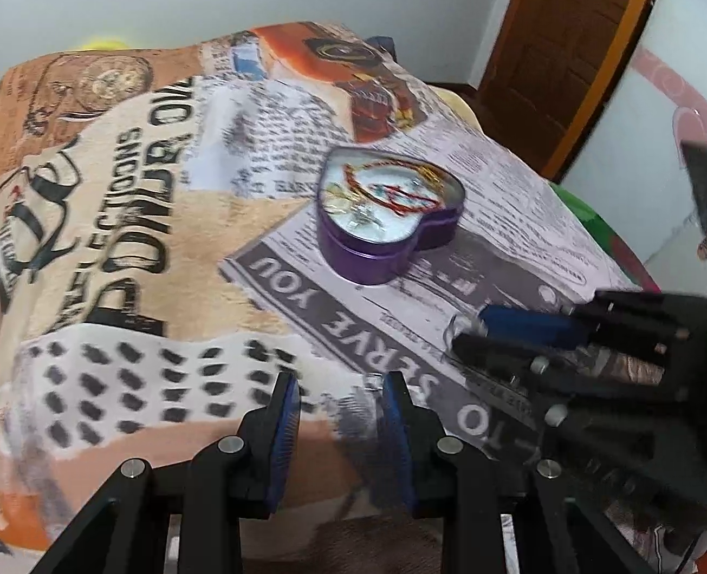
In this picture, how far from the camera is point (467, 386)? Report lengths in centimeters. 15.3 centimeters
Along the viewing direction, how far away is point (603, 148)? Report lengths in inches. 33.1 inches
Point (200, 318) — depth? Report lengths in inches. 5.9 inches
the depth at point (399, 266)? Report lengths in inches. 7.4 inches
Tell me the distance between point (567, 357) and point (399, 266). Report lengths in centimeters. 11.6 centimeters
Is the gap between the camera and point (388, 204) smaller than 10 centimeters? no
